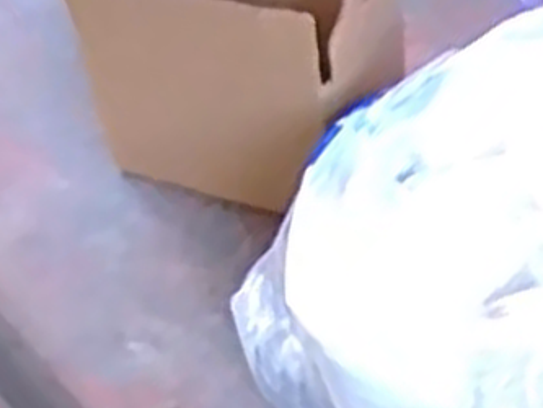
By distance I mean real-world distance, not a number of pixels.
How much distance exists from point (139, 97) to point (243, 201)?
0.338 feet

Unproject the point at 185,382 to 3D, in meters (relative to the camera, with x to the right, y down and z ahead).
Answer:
(-0.056, 0.116, 0.807)

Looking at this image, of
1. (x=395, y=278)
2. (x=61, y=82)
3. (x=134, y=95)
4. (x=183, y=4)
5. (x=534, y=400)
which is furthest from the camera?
(x=61, y=82)

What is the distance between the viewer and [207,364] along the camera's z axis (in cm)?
81.3

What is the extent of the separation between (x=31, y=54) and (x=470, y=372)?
548mm

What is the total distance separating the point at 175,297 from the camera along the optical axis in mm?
835

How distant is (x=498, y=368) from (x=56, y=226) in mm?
397

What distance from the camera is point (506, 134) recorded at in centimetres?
75.2

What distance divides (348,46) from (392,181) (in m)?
0.093

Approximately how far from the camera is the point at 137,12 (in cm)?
78.7

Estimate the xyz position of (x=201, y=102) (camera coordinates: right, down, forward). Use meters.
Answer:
(-0.046, -0.068, 0.831)

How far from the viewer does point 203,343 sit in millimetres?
823

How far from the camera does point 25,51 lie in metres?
1.049

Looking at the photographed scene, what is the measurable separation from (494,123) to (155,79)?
9.01 inches

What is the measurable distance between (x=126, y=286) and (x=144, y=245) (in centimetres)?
3.3

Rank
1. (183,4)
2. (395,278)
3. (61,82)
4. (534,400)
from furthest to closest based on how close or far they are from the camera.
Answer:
(61,82)
(183,4)
(395,278)
(534,400)

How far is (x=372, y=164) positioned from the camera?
2.410 feet

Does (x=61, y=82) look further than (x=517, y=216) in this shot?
Yes

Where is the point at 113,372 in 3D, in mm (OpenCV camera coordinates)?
(-103, 110, 816)

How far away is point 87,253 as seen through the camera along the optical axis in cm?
88.1

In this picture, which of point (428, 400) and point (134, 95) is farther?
point (134, 95)

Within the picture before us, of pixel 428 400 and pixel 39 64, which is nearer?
pixel 428 400

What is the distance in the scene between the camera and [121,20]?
2.623 ft
